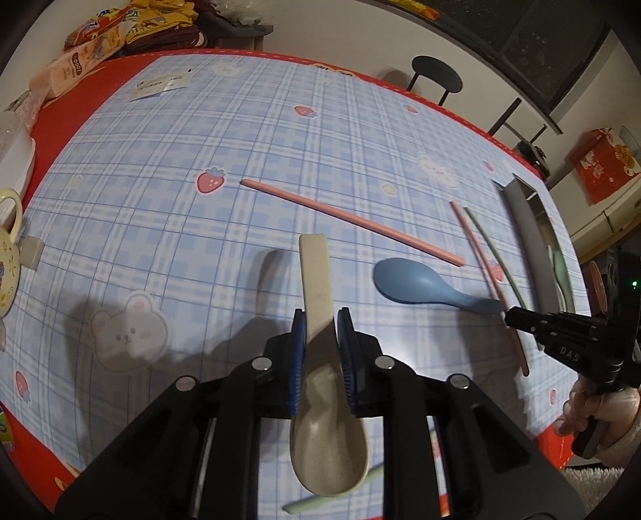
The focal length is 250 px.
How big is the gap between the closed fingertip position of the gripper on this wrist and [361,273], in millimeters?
72

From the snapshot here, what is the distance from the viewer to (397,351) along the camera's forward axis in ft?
0.556

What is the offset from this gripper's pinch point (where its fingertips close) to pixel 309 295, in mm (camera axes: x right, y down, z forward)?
(-5, -16, -10)

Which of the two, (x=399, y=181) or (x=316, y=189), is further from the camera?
(x=399, y=181)

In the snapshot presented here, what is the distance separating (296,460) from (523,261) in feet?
1.229

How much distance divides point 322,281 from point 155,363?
120mm

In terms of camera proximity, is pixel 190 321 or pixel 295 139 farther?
pixel 295 139

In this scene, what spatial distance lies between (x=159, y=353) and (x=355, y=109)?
14.32 inches

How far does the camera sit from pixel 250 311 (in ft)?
0.511

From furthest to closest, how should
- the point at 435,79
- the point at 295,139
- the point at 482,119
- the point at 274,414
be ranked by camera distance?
the point at 482,119 → the point at 435,79 → the point at 295,139 → the point at 274,414

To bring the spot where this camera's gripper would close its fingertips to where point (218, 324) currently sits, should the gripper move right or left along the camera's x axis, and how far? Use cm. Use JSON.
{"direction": "left", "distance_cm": 6.6}

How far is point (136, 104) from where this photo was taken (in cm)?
21.4

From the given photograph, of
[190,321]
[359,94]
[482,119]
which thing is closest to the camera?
[190,321]

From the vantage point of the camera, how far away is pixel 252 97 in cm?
26.3

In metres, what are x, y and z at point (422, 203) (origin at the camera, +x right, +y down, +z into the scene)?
(0.112, -0.058, 0.250)

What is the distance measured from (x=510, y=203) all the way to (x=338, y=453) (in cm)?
43.6

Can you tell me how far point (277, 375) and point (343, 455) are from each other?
0.059 m

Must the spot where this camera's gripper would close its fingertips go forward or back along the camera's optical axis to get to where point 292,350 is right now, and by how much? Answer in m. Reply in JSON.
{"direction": "back", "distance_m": 0.044}

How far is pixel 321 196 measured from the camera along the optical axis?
21.5 centimetres

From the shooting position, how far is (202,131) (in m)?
0.215

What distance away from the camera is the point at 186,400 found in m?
0.057

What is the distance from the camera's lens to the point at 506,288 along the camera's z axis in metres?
0.236

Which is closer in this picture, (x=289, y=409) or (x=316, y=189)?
(x=289, y=409)

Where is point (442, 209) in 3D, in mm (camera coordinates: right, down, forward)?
(141, -54, 257)

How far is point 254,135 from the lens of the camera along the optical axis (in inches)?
9.04

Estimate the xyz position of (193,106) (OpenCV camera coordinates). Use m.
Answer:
(-0.155, -0.183, 0.231)

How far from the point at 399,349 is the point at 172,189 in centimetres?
22.6
